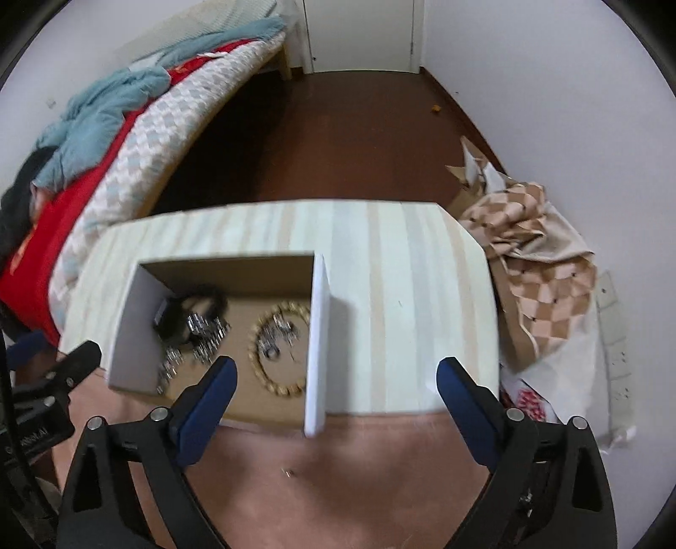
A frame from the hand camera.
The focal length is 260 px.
Input: what's the real distance point (453, 476) to point (263, 250)
Report lengths in centimetres.
Output: 28.6
Input: Give the depth of point (216, 143) relative to the camera. Report lengths in centimetres.
Output: 113.1
Input: the camera and point (323, 462) more than 14 cm apart?
Output: Yes.
Input: What's the distance from my viewpoint to point (263, 250)? Report lengths in centimetres.
Output: 26.7
Input: How far is point (203, 218) located from point (216, 143)? Report lengths in centimetres.
Output: 117.3
Input: Okay, point (203, 218) versus point (203, 476): which one's closer to the camera?
Output: point (203, 476)
Input: Estimate the camera's range to point (130, 166). Report lengths in centimetres.
Output: 38.5
